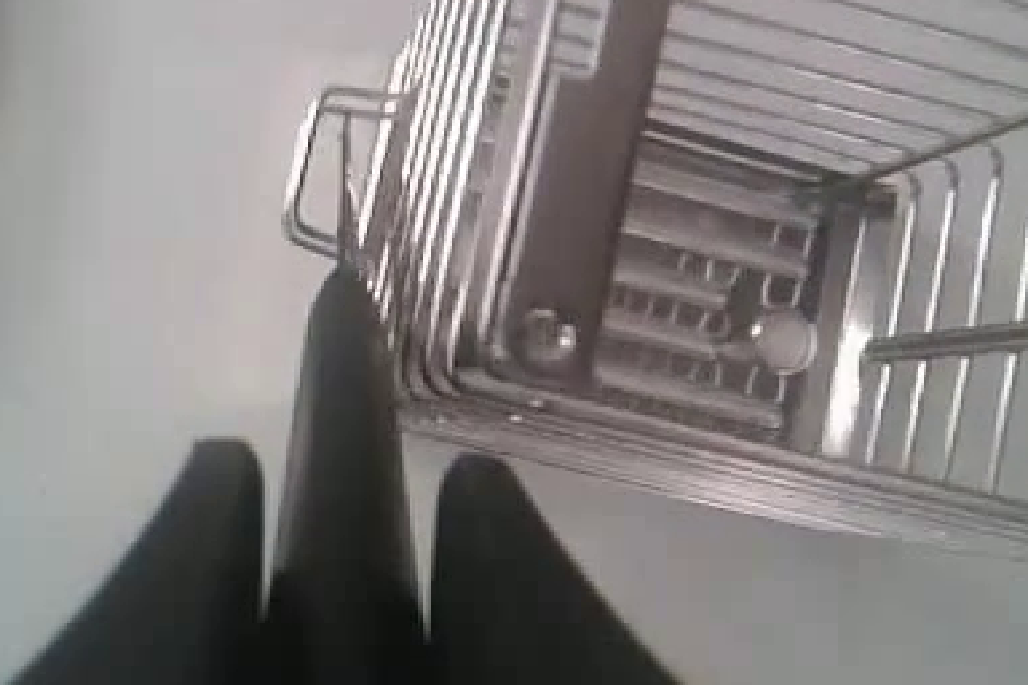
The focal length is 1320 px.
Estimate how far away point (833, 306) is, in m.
0.390
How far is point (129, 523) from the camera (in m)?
0.350
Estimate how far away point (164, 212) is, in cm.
36.8
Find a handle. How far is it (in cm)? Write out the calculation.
Position in the image: (341, 103)
Endpoints: (299, 244), (360, 90)
Size in the image = sqrt((360 - 299)^2 + (244 - 90)^2) = 166 px
True size: about 4.9 cm
Depth = focal length * true size / size in the image = 1320 * 4.9 / 166 = 39.0 cm
